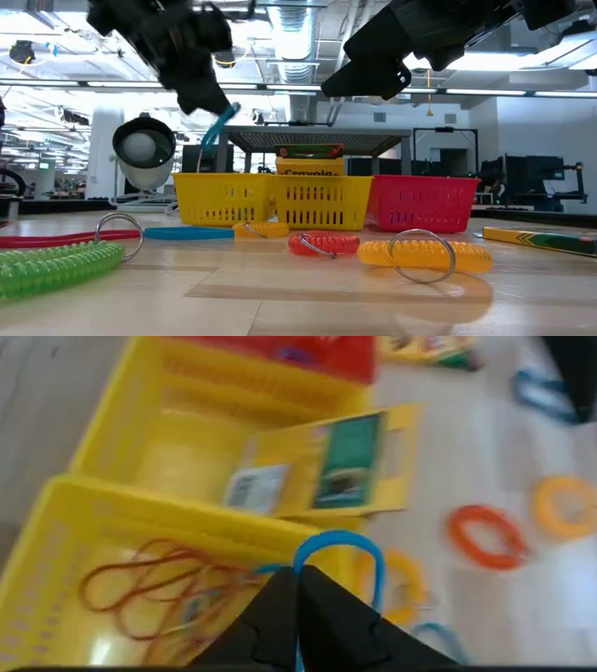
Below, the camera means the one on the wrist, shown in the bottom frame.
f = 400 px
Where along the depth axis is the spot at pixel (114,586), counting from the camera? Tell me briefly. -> Around 22.0 cm.
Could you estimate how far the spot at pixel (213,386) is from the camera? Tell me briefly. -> 26.9 cm or so.
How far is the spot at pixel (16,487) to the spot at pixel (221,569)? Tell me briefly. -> Approximately 14.1 cm.
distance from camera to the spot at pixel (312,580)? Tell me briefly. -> Looks like 9.5 cm.
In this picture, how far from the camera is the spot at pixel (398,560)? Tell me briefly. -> Around 27.0 cm.
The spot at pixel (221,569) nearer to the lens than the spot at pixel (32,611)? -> no
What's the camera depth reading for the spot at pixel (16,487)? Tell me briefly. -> Around 23.7 cm.
